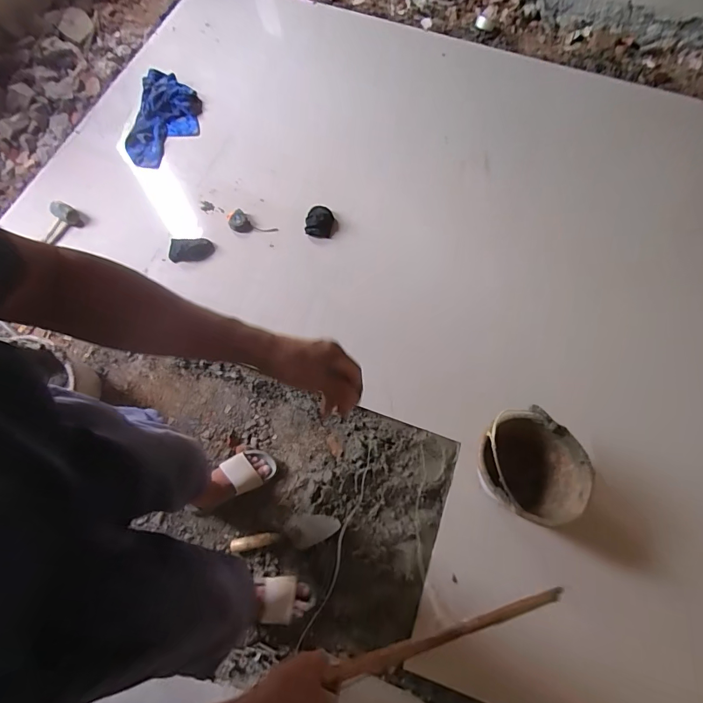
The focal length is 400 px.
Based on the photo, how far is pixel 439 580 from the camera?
1090mm

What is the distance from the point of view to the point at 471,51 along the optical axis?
188.1 cm

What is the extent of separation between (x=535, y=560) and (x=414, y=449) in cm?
42.5

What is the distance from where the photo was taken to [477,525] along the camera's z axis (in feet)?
3.74

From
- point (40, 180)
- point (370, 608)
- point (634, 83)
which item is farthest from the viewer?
point (634, 83)

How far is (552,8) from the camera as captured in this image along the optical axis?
1.93 metres

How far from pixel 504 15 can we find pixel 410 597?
2.52 meters

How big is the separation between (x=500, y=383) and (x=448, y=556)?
0.94 m

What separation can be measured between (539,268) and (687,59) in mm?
1079

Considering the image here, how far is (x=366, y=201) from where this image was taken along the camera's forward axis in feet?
6.01

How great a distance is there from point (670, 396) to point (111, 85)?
266.6 cm

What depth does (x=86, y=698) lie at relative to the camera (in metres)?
0.50

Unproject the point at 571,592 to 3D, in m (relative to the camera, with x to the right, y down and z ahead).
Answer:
(0.587, 0.643, 1.072)

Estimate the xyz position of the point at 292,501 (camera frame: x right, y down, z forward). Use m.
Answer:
(-0.171, 0.435, 1.165)

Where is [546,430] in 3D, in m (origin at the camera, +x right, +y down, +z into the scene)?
(0.516, 0.209, 1.062)

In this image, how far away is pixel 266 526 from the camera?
3.726 ft

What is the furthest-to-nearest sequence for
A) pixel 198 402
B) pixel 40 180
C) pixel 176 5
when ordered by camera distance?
pixel 176 5, pixel 40 180, pixel 198 402

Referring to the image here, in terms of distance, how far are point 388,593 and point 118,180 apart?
1.80 m

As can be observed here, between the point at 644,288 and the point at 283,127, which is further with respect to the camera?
the point at 644,288

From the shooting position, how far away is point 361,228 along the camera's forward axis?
187.6 cm

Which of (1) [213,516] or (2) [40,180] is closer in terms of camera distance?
(1) [213,516]

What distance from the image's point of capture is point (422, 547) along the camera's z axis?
112.7 cm

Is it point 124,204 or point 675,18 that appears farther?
point 675,18
